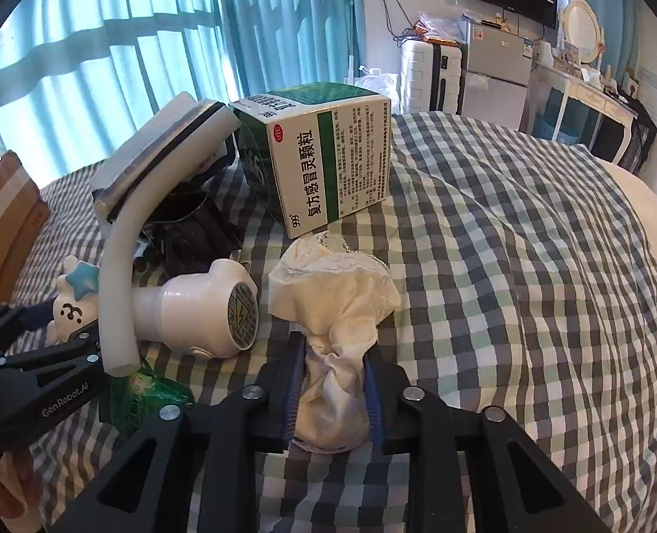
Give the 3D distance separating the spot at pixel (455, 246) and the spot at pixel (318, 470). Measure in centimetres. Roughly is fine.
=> 14 cm
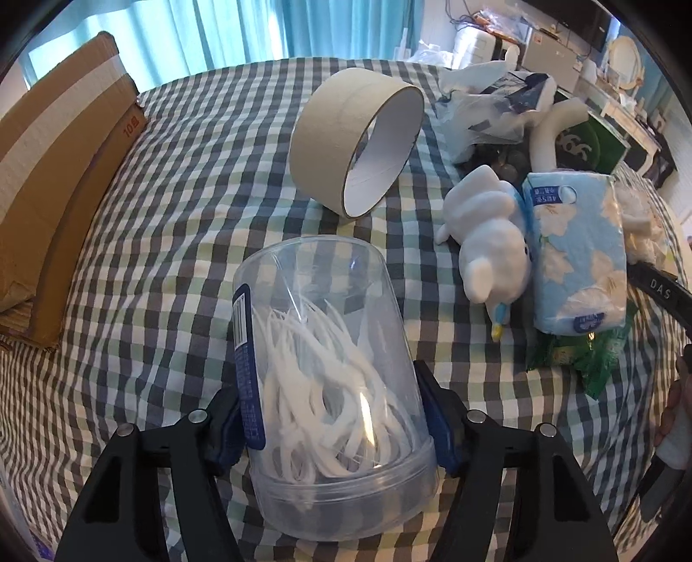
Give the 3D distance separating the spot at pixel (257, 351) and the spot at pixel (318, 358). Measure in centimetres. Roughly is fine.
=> 2 cm
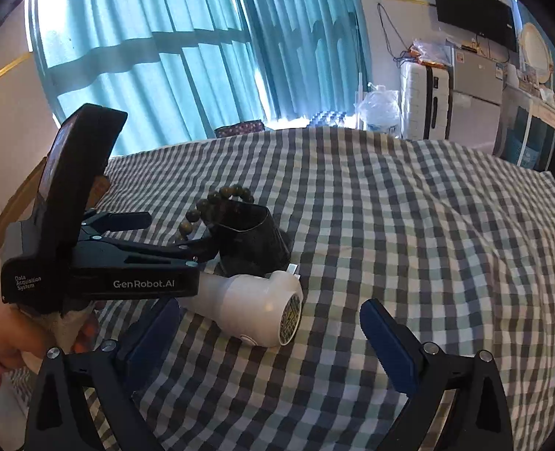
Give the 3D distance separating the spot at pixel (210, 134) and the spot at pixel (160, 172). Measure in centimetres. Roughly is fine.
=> 110 cm
